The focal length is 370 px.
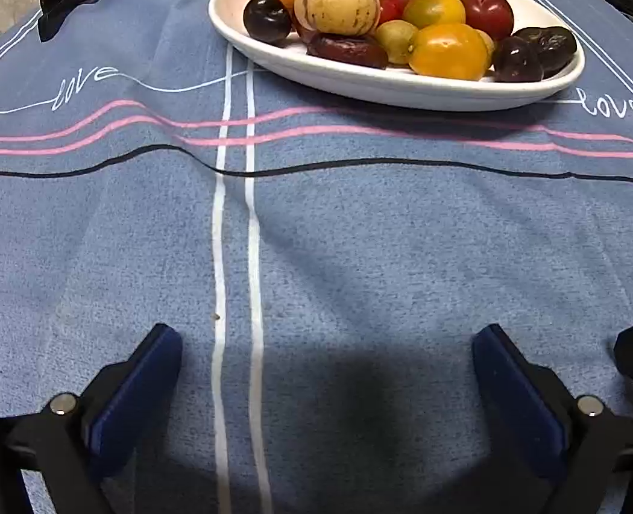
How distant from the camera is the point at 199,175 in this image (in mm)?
144

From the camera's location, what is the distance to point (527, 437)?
7.3 centimetres

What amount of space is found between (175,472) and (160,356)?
36 millimetres

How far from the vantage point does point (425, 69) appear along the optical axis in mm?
157

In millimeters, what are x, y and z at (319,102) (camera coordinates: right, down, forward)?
(1, -76, 171)

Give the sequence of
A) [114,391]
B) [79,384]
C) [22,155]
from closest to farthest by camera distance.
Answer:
[114,391] → [79,384] → [22,155]

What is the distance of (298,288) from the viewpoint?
124 millimetres

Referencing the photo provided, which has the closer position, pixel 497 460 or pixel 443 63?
pixel 497 460

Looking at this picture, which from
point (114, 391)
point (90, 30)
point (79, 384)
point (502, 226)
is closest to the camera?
point (114, 391)

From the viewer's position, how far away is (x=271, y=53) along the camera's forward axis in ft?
0.473

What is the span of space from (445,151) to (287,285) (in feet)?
0.316

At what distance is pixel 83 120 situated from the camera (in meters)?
0.171

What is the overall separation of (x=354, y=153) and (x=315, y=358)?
89mm

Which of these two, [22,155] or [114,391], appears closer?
[114,391]

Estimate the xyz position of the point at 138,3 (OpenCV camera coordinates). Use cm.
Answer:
(-18.1, -24.7, 27.3)

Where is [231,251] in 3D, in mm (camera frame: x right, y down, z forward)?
(-30, -2, 130)

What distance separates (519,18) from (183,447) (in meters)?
0.342

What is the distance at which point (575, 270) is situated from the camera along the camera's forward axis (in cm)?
12.6

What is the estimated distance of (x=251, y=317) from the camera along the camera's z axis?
0.388ft

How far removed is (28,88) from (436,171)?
1.009ft

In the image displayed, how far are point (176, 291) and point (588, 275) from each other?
0.161m

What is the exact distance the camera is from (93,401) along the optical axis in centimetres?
7.2
